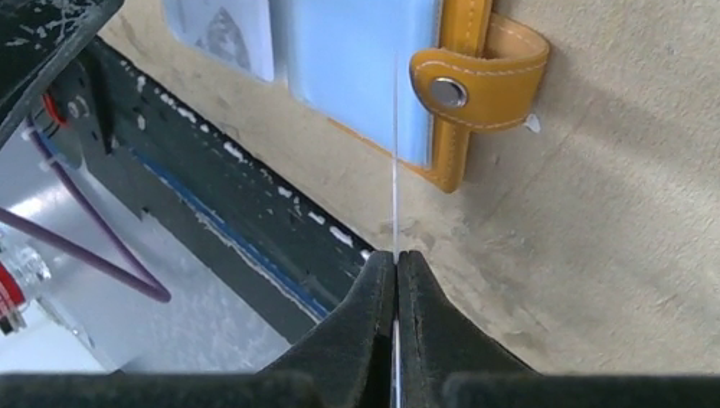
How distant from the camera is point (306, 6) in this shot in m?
0.198

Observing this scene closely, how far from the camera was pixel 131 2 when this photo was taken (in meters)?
0.303

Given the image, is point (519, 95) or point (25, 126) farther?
point (25, 126)

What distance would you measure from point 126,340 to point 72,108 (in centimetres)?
32.4

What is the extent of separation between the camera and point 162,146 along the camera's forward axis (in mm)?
355

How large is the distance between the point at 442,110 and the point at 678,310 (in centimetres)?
8.8

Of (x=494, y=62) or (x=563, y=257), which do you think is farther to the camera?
(x=563, y=257)

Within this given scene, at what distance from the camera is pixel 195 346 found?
0.493 meters

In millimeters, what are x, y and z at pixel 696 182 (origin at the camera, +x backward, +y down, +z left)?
(-147, -5, -82)

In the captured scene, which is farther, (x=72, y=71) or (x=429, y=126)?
(x=72, y=71)

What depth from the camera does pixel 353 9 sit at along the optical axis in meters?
0.184

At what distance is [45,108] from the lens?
17.40 inches

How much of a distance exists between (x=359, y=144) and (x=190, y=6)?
0.083 m

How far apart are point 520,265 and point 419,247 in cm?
4.6

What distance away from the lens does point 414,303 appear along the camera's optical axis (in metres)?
0.105

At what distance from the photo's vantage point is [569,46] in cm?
15.3

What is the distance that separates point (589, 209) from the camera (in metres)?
0.175

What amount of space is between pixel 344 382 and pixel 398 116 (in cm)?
13.0

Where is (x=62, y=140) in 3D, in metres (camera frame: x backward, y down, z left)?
(-0.460, -0.045, 0.212)

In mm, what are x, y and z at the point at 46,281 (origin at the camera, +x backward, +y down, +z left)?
(-744, 90, 360)

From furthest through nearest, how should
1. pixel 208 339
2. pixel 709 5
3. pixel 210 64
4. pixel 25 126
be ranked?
1. pixel 25 126
2. pixel 208 339
3. pixel 210 64
4. pixel 709 5

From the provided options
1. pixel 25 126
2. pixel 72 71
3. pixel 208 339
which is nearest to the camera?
pixel 72 71

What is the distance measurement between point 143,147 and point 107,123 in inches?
1.26
